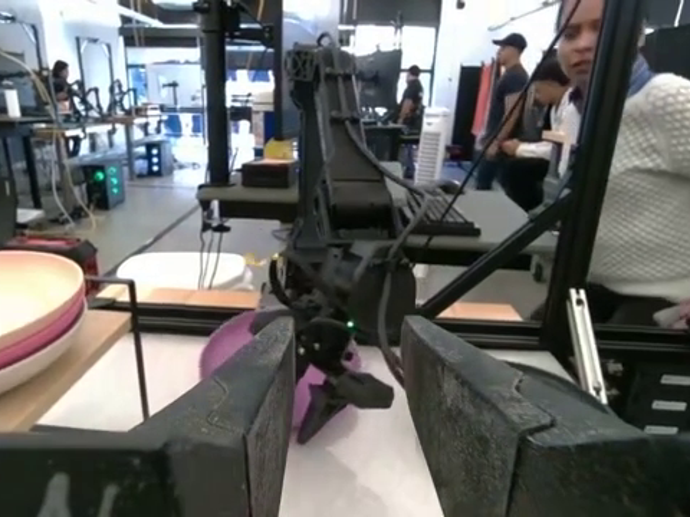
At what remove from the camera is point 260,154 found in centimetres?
114.9

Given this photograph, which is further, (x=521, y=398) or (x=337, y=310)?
(x=337, y=310)

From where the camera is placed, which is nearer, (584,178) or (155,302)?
(584,178)

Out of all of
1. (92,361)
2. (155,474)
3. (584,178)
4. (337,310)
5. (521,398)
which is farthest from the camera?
(584,178)

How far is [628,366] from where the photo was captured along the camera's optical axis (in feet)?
2.336

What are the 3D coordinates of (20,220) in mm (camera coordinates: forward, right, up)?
(3352, -2498, 294)

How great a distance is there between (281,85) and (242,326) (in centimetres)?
53.9

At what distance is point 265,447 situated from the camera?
7.2 centimetres

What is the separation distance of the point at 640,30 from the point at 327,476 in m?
0.610

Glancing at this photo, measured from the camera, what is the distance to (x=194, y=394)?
0.068m

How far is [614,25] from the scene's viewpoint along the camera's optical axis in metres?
0.571

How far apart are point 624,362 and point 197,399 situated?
0.786 meters

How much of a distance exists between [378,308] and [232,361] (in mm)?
326

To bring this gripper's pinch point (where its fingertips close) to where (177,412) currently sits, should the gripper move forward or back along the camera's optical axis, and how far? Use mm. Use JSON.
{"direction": "back", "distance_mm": 47}

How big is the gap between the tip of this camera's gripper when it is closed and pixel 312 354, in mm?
353

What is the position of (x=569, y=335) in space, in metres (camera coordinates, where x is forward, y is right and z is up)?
(0.670, 0.309, -0.107)

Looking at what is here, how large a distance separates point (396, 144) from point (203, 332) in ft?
9.698

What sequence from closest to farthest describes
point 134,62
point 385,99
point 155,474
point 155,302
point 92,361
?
point 155,474
point 92,361
point 155,302
point 385,99
point 134,62

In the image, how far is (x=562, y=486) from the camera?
1.96 inches

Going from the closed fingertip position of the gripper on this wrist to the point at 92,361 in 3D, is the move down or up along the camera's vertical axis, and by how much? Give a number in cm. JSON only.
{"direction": "down", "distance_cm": 6.2}

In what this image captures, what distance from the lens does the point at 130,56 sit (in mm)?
4700

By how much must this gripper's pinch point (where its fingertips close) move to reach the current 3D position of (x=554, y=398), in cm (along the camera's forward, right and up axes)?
(-4.2, 2.9, 0.1)

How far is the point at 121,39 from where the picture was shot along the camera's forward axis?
15.518ft

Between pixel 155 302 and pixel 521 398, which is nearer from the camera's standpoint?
pixel 521 398

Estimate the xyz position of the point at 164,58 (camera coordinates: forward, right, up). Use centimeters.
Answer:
(480.8, -193.1, 213.9)

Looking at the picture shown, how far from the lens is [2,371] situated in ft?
0.914

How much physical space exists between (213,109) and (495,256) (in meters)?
0.680
